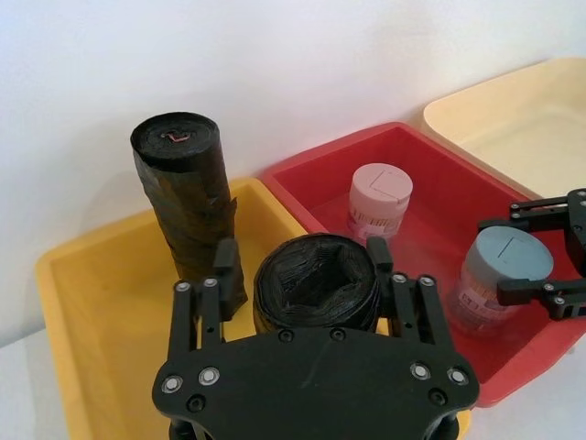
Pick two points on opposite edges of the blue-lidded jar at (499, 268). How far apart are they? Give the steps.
Physical size ≈ 8.2 cm
Endpoints: (457, 312), (532, 235)
Size in the image = √((532 − 457)² + (312 − 235)²) = 107 px
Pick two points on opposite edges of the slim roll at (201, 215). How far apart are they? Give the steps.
Physical size ≈ 4.8 cm
Endpoints: (159, 226), (236, 207)
Size in the image = √((236 − 159)² + (226 − 207)²) = 79 px
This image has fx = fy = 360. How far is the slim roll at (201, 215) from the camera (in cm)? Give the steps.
Depth = focal length × physical size ÷ size in the image = 360 × 4.8 ÷ 79 = 21.9 cm
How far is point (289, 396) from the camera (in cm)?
9.6
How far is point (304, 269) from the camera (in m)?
0.153
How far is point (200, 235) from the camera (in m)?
0.220
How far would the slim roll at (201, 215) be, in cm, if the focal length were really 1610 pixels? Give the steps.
Depth = focal length × physical size ÷ size in the image = 1610 × 4.8 ÷ 79 = 97.8 cm
